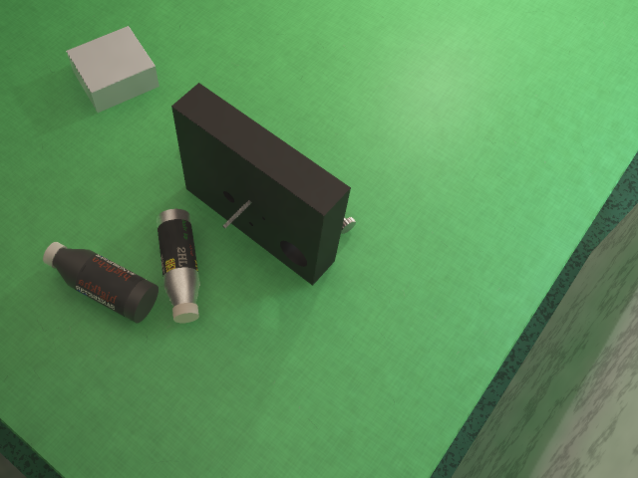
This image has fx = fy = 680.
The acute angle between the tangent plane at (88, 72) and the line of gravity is 90 degrees.
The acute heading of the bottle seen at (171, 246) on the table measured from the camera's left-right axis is 78 degrees.
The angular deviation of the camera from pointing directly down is 29 degrees.
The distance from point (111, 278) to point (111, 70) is 32 centimeters.
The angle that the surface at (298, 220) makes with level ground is 90 degrees.
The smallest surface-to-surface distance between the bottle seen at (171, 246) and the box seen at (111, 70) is 21 centimeters.
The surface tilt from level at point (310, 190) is 0 degrees.
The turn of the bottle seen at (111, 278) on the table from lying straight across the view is 27 degrees.
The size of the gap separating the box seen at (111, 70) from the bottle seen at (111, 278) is 22 centimeters.
